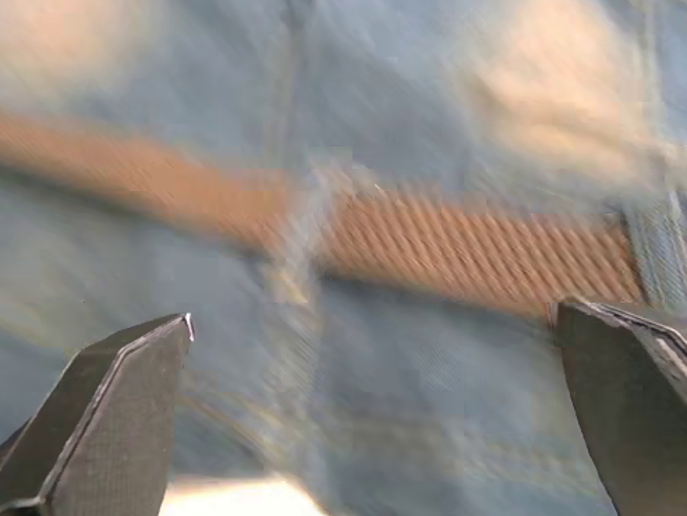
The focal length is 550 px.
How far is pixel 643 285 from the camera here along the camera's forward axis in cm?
12.9

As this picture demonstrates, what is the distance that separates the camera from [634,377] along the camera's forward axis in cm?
6.7

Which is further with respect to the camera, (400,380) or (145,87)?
(145,87)

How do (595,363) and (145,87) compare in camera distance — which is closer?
(595,363)

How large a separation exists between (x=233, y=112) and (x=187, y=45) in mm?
47

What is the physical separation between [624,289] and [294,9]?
219 mm

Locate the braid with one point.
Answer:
(466,246)

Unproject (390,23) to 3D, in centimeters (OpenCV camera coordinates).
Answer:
(2.5, -12.3, 28.4)

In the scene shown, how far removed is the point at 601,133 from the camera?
0.265m

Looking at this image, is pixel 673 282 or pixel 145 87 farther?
pixel 145 87

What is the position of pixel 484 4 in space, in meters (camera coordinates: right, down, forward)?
(0.080, -0.144, 0.306)

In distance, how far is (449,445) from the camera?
16.9 cm

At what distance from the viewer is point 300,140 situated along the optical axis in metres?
0.232

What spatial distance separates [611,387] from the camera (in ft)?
0.242

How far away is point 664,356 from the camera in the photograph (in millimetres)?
63

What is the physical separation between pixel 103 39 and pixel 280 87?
8.6 cm

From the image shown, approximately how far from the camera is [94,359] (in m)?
0.069

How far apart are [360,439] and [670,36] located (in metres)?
0.302
